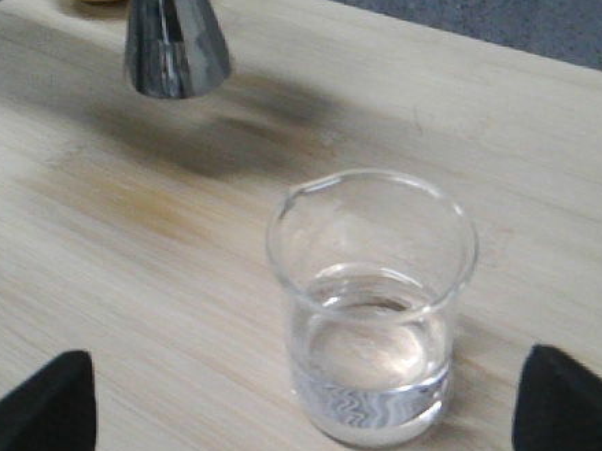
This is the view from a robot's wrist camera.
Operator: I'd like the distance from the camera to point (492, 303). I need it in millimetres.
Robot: 210 mm.
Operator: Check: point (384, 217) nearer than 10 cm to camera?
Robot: No.
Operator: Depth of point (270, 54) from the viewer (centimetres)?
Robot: 32.5 cm.
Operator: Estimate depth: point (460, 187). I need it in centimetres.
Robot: 25.0 cm.
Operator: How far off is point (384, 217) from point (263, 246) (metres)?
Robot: 0.045 m.
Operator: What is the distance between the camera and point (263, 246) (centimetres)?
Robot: 23.3 cm.
